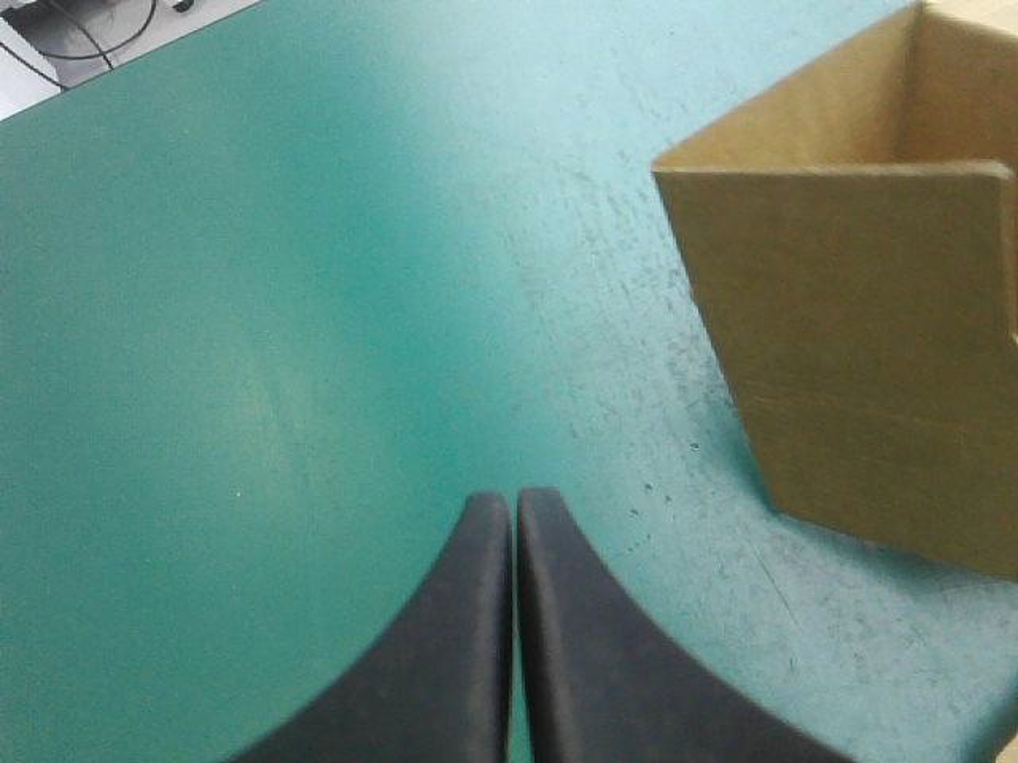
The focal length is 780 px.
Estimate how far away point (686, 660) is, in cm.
7.3
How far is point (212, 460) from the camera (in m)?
0.431
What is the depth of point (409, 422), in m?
0.414
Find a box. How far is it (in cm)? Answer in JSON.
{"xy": [843, 207], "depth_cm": 21.6}
